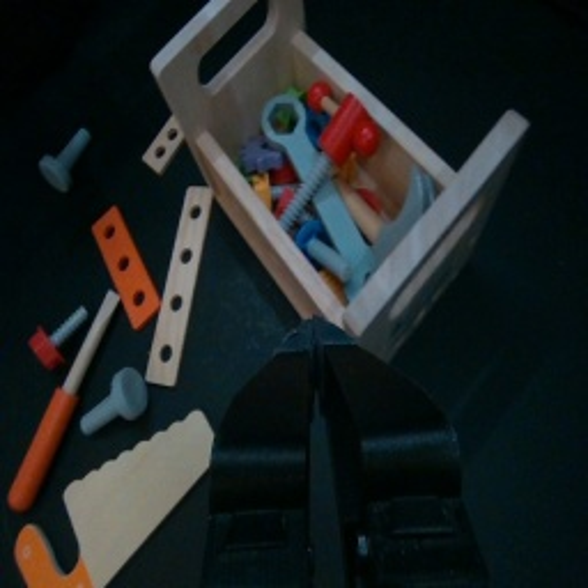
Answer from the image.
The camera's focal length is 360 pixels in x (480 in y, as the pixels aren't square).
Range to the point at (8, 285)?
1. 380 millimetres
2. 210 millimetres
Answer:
1.
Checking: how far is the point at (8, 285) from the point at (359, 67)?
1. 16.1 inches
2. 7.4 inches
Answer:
1.
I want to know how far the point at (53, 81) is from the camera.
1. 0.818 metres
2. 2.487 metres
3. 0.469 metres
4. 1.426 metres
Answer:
3.
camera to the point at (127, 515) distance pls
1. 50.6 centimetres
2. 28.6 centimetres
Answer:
2.
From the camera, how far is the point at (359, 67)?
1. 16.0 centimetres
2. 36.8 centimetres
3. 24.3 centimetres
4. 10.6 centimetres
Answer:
2.
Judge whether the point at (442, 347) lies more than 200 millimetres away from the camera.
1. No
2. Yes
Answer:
2.
